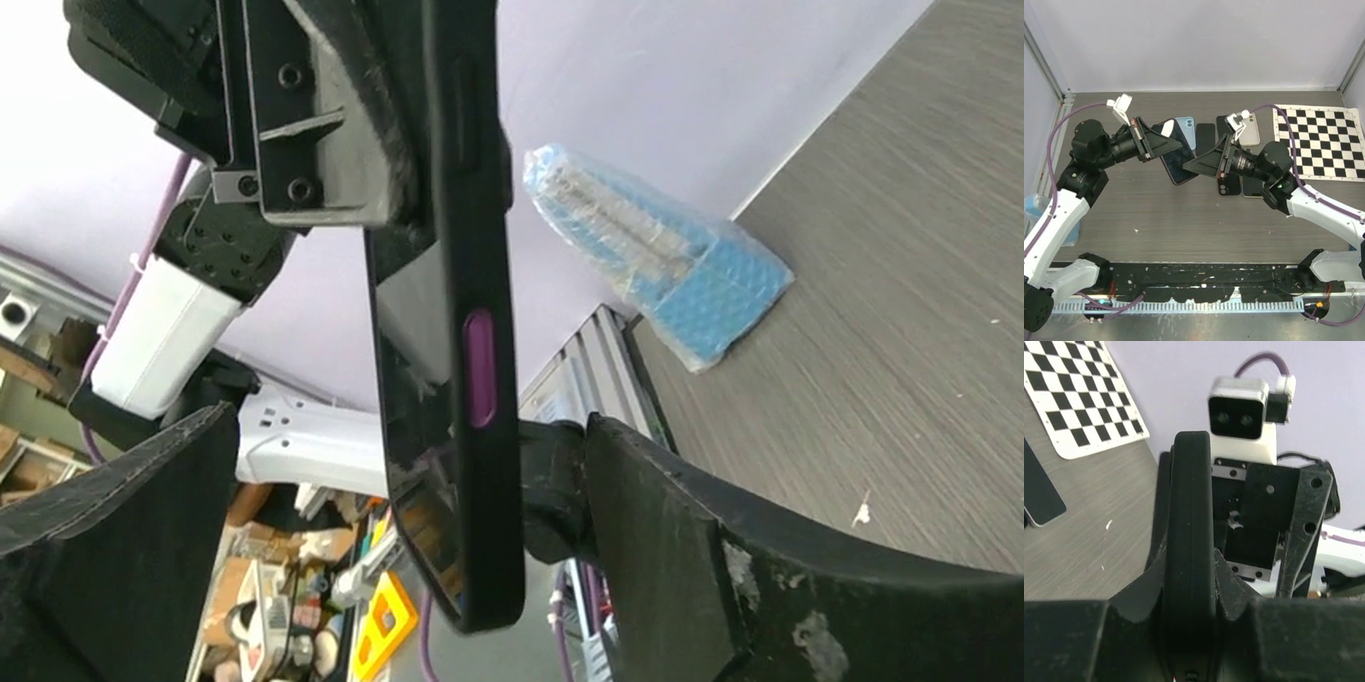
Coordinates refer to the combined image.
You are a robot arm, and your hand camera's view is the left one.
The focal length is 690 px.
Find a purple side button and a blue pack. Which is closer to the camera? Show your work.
Purple side button: pixel (481, 369), depth: about 11.5 cm
Blue pack: pixel (650, 241), depth: about 53.6 cm
Comparison: 11.5 < 53.6
Closer: purple side button
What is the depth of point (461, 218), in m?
0.11
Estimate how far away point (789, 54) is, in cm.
62.5
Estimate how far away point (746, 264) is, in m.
0.53
